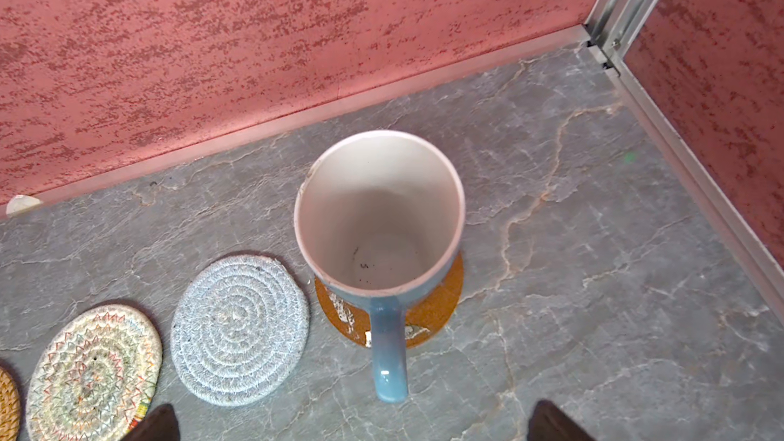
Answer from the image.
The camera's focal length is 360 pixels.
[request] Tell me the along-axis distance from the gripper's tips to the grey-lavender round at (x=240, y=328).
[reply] 5.9 in.
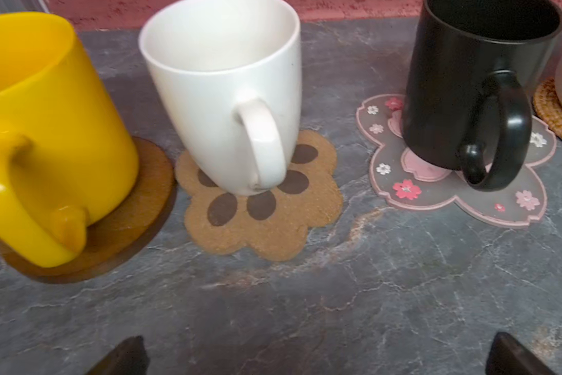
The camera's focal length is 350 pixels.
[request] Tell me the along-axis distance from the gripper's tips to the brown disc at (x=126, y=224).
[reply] 4.7 in.
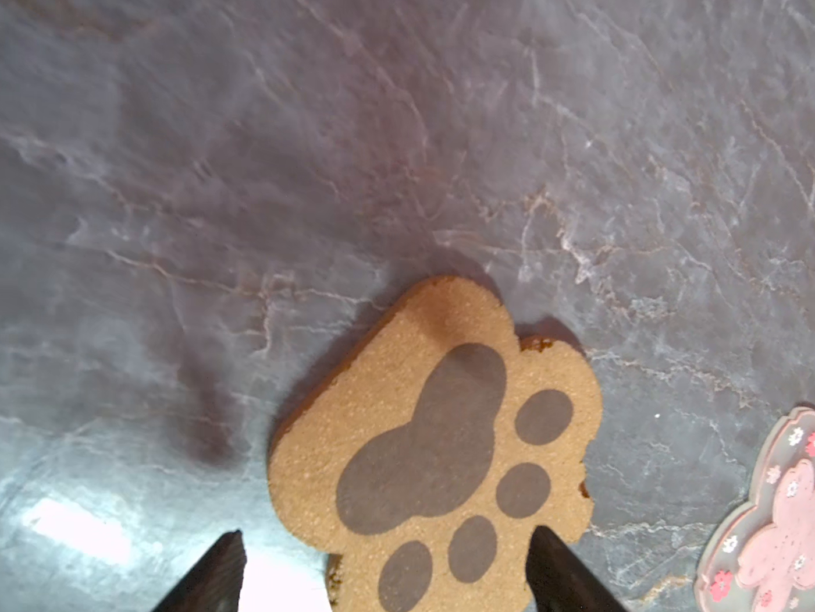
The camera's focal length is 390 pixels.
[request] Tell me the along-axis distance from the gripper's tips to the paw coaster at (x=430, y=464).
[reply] 1.3 in.
